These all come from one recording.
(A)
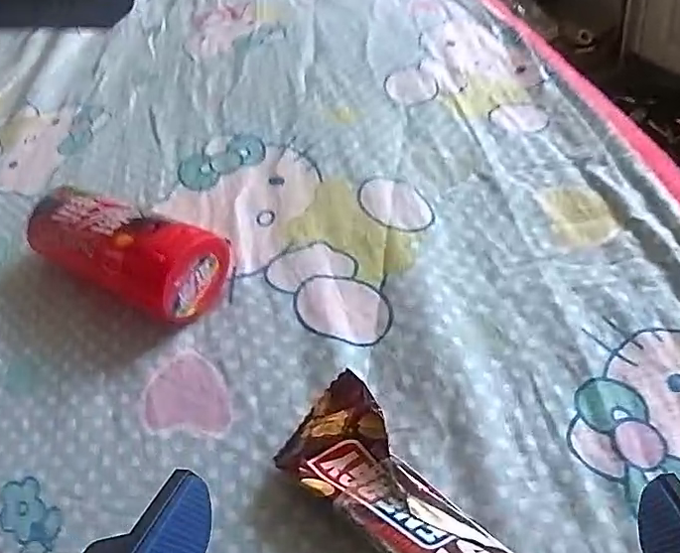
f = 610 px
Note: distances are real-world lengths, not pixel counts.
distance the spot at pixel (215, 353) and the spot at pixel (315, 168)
0.103 m

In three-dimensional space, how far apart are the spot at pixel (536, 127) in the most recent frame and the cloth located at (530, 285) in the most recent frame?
0.108 m

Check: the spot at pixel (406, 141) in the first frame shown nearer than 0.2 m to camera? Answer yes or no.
No

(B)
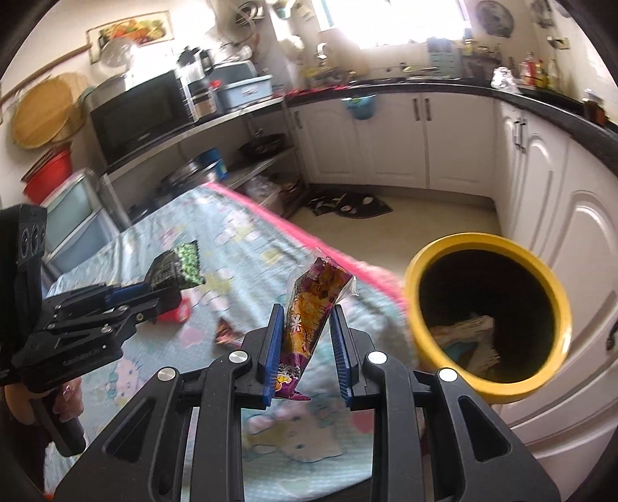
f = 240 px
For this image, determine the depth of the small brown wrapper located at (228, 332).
0.236 m

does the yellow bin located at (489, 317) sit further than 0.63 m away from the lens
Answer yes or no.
No

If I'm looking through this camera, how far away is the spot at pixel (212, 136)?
1.356 m

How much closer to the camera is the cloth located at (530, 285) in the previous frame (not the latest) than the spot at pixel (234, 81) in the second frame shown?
1.043 m

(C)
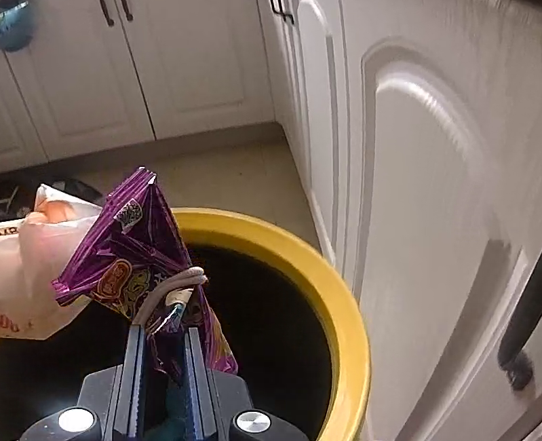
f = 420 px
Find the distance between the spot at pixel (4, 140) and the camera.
1.265 m

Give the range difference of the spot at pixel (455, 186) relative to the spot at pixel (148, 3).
-0.831 m

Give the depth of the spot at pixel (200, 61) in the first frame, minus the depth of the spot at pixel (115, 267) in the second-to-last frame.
-0.092 m

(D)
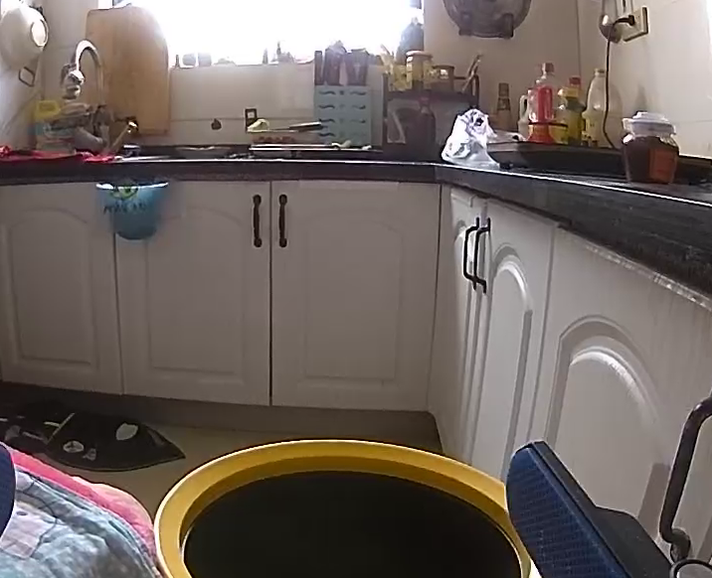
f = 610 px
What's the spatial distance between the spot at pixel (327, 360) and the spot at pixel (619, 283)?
1.150 m

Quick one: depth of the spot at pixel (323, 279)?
1.518 m

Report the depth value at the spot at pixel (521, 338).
0.795 m

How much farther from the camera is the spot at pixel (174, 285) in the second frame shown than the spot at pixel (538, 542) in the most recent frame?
0.054 m

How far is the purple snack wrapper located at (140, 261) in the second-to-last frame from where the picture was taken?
0.130 m

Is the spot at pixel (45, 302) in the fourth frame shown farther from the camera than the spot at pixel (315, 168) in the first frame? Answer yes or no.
Yes

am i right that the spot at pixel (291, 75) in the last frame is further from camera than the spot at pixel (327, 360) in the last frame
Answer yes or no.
Yes

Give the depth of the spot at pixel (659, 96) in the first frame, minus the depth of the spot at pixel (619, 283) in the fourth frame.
0.866 m

